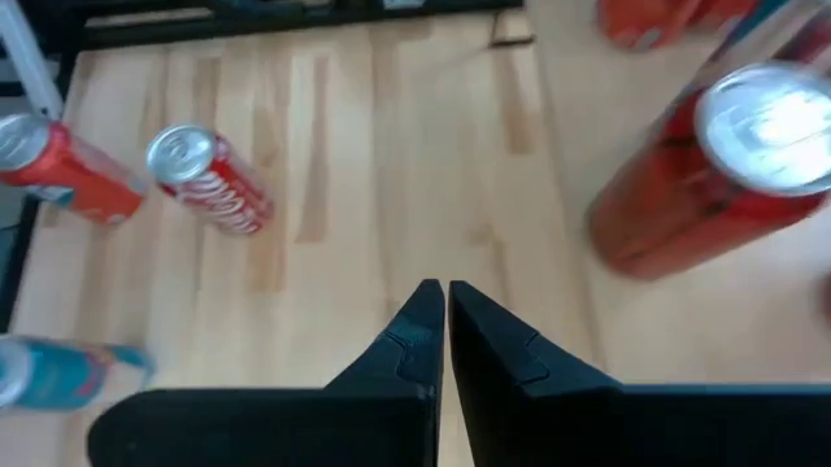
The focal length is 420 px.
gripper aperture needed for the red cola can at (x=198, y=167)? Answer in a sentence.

The true width of the red cola can at (x=198, y=167) is 6.0cm.

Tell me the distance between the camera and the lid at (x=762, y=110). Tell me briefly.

The lid at (x=762, y=110) lies at roughly 16.0cm from the camera.

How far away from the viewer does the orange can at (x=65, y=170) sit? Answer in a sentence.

Seen from the camera, the orange can at (x=65, y=170) lies at a depth of 35.9cm.

